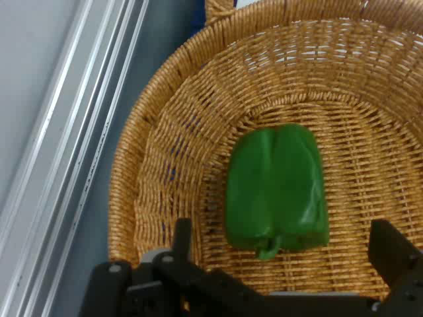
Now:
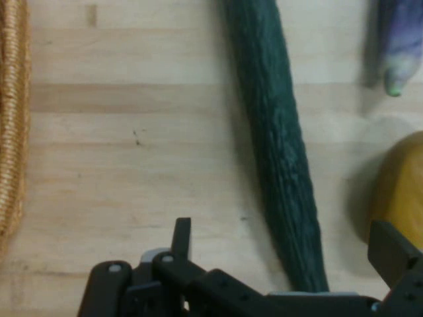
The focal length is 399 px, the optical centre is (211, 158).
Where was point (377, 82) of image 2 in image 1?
out of view
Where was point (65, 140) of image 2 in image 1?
out of view
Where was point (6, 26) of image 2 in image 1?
out of view
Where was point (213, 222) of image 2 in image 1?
out of view
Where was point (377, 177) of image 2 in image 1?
out of view
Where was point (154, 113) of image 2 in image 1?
out of view
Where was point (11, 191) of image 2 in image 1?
out of view
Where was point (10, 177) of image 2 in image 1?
out of view
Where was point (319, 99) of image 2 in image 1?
out of view
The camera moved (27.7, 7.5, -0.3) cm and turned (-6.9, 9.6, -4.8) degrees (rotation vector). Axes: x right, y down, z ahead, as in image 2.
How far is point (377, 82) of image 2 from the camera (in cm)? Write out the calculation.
Same point in image 1: out of view, so can't triangulate
Depth by eye ≈ 31.2 cm
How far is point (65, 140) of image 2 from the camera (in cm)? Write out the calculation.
Same point in image 1: out of view, so can't triangulate
Depth by eye ≈ 30.2 cm
